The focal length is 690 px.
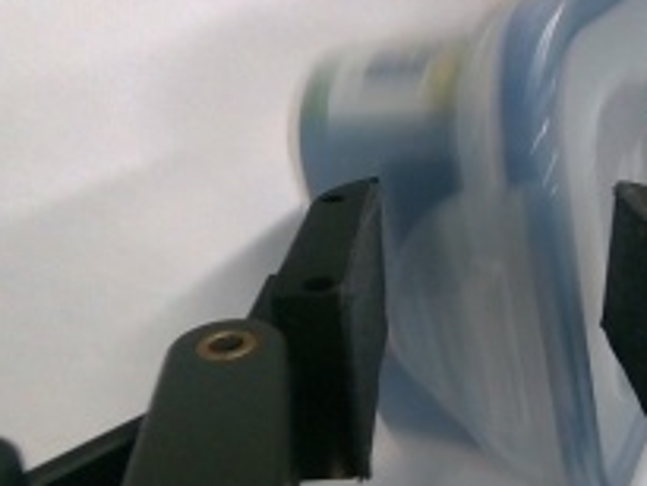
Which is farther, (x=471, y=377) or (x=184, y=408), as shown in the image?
(x=471, y=377)

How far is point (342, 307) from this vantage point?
0.260ft

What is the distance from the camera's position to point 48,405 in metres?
0.120

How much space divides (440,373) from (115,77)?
0.304 feet

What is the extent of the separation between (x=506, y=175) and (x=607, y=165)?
0.094 ft

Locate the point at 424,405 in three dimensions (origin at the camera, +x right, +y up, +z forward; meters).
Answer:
(0.021, -0.033, 0.138)

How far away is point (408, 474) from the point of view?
0.142 metres

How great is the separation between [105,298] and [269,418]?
76 millimetres

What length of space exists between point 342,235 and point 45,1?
0.328 feet

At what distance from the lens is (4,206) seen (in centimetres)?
13.2

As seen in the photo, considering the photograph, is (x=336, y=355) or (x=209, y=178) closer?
(x=336, y=355)

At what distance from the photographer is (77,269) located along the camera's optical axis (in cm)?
13.3

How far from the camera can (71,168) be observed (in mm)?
141

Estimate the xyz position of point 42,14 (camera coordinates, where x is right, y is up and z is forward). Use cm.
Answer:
(-5.7, 4.7, 15.4)

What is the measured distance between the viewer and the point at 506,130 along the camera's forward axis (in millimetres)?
96

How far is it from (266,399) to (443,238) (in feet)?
0.181

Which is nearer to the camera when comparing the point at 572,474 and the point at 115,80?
the point at 572,474

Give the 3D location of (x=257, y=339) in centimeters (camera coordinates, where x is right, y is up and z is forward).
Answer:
(-0.7, -1.1, 7.7)

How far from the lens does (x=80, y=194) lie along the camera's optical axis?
0.140 metres

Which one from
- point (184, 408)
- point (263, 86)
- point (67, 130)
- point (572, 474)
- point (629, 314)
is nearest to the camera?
point (184, 408)

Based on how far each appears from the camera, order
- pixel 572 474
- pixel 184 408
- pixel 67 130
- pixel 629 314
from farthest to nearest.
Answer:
pixel 67 130 > pixel 572 474 > pixel 629 314 > pixel 184 408

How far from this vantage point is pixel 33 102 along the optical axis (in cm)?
14.4

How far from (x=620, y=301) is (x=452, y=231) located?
0.095 ft
